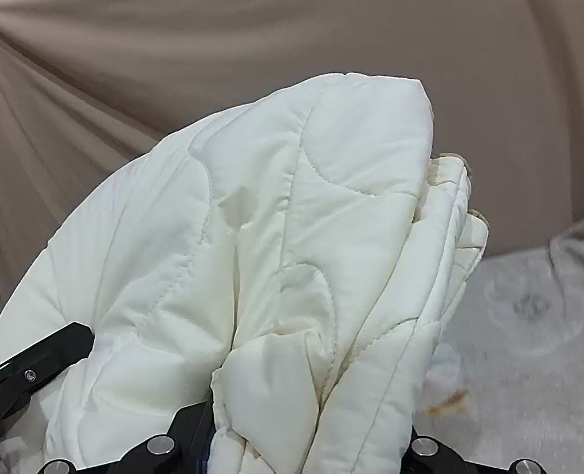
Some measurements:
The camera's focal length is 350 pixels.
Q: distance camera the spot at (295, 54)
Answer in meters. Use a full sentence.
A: The range from the camera to the spot at (295, 54) is 0.467 meters.
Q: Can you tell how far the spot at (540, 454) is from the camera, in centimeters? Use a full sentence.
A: From where the picture was taken, the spot at (540, 454) is about 23.3 centimeters away.
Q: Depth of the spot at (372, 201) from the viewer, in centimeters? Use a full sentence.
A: The range from the camera to the spot at (372, 201) is 10.1 centimeters.
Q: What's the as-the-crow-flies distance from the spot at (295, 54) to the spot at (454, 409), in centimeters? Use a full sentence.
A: The segment joining the spot at (295, 54) and the spot at (454, 409) has a length of 50.8 centimeters.
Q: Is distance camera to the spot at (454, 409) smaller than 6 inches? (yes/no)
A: no
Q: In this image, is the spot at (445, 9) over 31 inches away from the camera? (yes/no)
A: no
